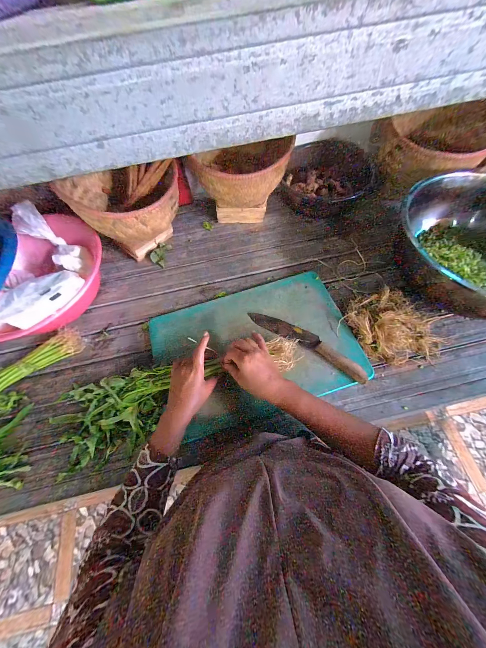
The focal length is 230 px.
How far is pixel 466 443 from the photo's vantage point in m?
1.298

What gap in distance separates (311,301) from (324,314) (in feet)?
0.153

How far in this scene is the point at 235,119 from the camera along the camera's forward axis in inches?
7.66

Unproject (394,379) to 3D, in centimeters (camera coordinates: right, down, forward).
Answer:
(31.8, 11.6, 49.5)

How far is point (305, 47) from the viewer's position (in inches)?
6.60

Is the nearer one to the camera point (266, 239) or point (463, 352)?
point (463, 352)

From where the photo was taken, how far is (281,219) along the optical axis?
28.10 inches

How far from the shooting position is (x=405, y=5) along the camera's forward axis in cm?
15.9

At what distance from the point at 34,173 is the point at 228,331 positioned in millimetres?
394

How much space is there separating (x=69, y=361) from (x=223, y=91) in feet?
1.933

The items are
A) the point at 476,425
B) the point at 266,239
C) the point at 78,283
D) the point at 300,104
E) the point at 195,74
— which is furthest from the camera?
the point at 476,425

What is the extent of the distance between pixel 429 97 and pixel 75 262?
0.721 metres

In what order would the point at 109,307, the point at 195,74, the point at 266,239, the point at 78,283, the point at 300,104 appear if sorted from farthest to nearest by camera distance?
the point at 266,239, the point at 109,307, the point at 78,283, the point at 300,104, the point at 195,74

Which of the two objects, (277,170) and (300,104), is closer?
(300,104)

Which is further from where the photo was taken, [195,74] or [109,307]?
[109,307]

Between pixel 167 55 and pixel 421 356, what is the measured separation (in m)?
0.616

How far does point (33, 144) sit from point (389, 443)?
1.635 feet

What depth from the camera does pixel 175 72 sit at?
16.5 cm

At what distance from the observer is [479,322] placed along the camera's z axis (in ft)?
1.729

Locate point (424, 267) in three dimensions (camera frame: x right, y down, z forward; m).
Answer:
(0.423, -0.131, 0.548)

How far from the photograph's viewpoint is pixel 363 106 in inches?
8.05

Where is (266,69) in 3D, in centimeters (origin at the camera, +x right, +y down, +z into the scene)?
(1.7, -18.7, 17.3)

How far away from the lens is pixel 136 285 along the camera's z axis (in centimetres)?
64.5
